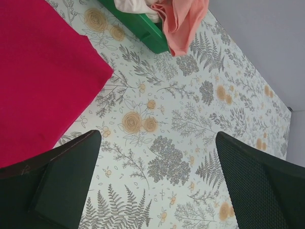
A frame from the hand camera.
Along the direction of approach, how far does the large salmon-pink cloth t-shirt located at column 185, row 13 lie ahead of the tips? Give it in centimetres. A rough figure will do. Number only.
25
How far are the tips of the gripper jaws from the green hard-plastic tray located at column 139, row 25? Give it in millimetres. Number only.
252
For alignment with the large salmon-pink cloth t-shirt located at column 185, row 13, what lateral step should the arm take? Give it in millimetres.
right 45
